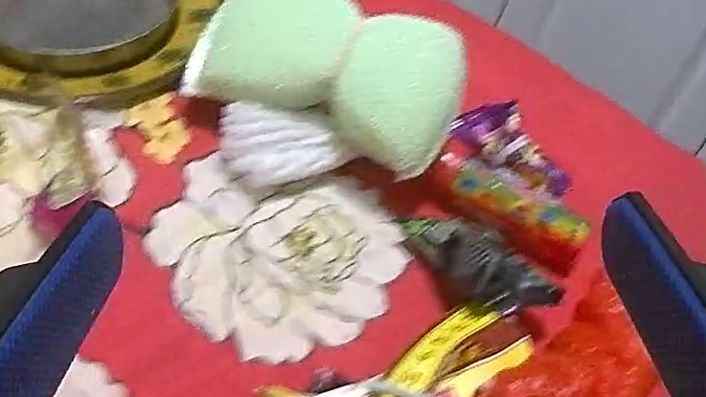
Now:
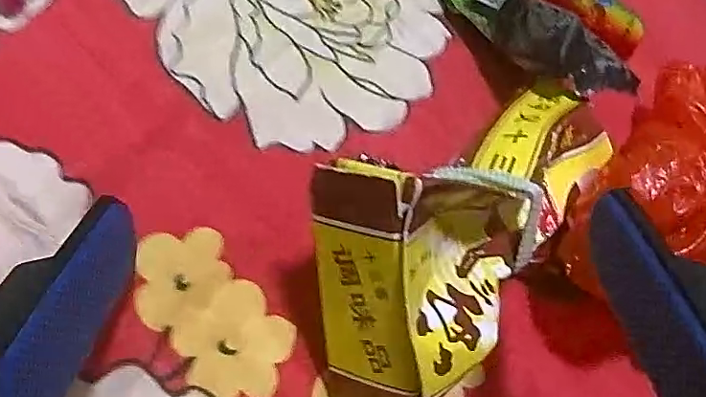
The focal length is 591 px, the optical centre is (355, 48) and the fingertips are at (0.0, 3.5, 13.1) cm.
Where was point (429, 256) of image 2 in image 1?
out of view
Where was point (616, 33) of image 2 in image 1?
[559, 243]
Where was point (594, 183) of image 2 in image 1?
[499, 384]
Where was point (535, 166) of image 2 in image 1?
[432, 381]
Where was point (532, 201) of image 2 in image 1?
out of view
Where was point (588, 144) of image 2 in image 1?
[497, 354]
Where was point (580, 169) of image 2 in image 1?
[487, 374]
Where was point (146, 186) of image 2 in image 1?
[164, 386]
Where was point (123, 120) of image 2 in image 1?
[148, 341]
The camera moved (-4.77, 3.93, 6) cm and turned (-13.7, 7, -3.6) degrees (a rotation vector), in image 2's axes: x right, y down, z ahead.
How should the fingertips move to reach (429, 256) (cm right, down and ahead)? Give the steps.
Match in image 1: out of view, so can't triangulate
Depth by eye ≈ 11.1 cm
Right of the camera ≈ 1.5 cm
Down from the camera ≈ 4.1 cm
Offset = (right, down, depth) - fingertips = (1.5, 4.1, 11.1) - (0.0, 3.5, 13.1) = (1.5, 0.6, -2.0) cm
Between the fingers? yes
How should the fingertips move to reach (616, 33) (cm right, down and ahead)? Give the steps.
Match in image 1: (559, 243)
Lens distortion: significant, but it mostly cancels in the depth
With the camera's turn undone = (559, 243) rotated by (13.7, -7, 3.6) degrees = (466, 101)
Disparity in x = 466 - 616 = -150 px
Pixels from centre = 466 - 355 = 111 px
Depth = (focal length · move right - pixels from centre · move ahead) / disparity = (591 · (-4.77) - 111 · 6) / (-150) = (-2819.07 - 666) / (-150) = -3485.07 / (-150) = 23.2 cm
Right of the camera ≈ 11.1 cm
Down from the camera ≈ -0.6 cm
Offset = (right, down, depth) - fingertips = (11.1, -0.6, 23.2) - (0.0, 3.5, 13.1) = (11.1, -4.1, 10.1) cm
Between the fingers? no
